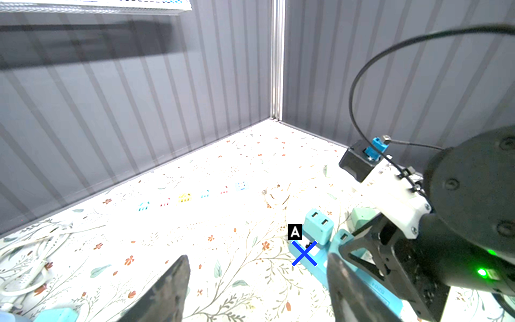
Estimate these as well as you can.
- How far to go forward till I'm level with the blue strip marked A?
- 134 mm.
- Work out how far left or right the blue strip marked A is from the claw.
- Right: 77 mm.
